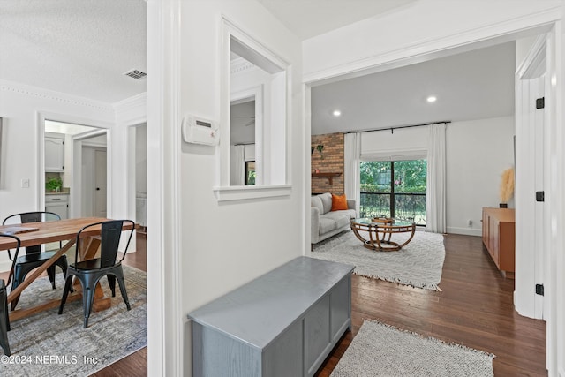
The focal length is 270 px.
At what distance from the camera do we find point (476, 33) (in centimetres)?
168

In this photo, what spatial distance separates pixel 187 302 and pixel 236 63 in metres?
2.17

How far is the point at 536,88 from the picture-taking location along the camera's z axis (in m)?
2.26

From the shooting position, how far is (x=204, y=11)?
1487 millimetres

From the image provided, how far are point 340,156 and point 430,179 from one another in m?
2.26

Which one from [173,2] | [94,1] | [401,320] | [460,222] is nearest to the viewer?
[173,2]

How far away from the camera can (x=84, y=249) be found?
8.83 feet

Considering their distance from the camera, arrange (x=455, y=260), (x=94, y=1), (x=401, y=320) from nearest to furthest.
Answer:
(x=94, y=1) → (x=401, y=320) → (x=455, y=260)

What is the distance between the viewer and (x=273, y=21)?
80.1 inches

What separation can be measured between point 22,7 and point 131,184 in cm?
288

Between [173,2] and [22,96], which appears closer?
[173,2]

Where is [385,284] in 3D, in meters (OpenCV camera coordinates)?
(1.15, 1.08, 3.00)

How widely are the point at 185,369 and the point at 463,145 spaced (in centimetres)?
656

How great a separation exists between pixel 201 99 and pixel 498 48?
322 centimetres

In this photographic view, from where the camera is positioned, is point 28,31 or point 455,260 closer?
point 28,31

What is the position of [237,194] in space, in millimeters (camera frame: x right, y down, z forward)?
(-283, 39, 1701)

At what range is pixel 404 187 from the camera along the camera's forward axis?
664 centimetres

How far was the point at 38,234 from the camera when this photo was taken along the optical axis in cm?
219

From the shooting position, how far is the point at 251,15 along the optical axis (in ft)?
5.98

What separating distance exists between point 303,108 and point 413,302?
2110mm

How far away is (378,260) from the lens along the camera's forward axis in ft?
12.7

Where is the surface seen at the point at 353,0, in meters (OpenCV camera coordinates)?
(0.49, -1.31, 1.86)

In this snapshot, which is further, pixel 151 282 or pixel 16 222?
pixel 16 222
